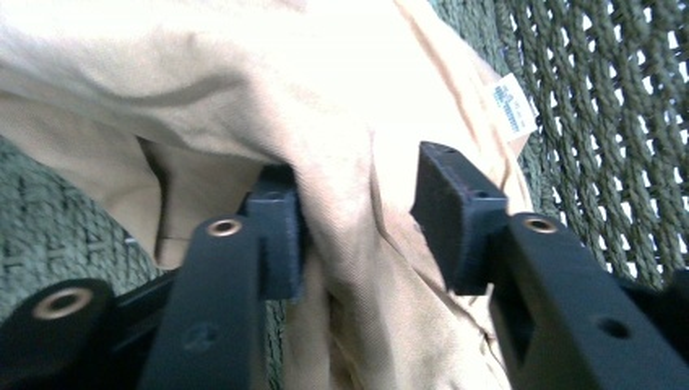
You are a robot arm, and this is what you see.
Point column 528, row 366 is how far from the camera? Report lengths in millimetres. 63mm.
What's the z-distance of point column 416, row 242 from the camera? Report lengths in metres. 0.12m.
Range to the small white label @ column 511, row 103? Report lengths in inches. 7in.
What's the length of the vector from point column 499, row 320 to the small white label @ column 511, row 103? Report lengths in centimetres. 14cm.
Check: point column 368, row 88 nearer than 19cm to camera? Yes.
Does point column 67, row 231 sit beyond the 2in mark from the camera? Yes.
